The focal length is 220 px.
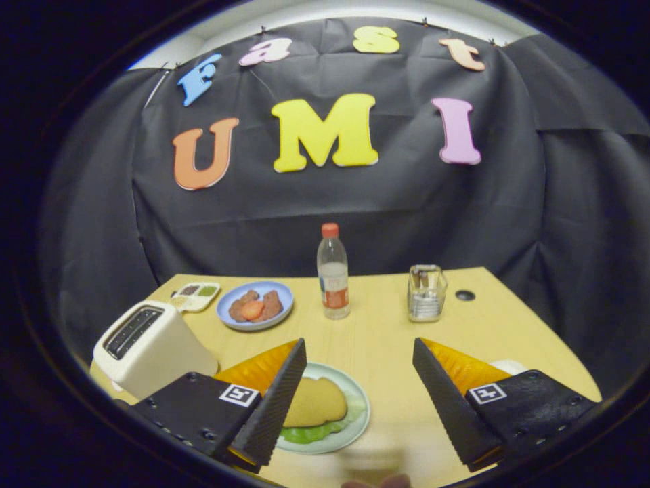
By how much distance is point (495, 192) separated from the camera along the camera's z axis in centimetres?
62.1

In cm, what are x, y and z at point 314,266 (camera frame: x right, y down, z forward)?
(-4.0, 9.3, 81.2)

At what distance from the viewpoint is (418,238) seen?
2.415ft

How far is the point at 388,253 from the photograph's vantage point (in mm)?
764

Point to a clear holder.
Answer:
(426, 293)

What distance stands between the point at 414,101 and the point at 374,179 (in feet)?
1.281

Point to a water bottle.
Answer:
(333, 272)

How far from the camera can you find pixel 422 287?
407 millimetres

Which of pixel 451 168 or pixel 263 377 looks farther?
pixel 451 168

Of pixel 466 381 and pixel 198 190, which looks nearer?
pixel 466 381

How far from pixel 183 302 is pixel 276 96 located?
0.867m

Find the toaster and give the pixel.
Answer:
(149,347)

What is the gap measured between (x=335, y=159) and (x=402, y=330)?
0.628m

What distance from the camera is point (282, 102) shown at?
63.4 centimetres

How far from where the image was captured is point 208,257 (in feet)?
2.739

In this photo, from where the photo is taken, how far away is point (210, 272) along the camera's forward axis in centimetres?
85.8

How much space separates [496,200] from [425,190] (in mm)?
311

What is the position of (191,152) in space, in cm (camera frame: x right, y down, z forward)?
(-58.2, -43.0, 70.5)

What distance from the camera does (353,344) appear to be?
38.1 cm

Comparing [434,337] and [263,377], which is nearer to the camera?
[263,377]

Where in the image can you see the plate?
(362,423)
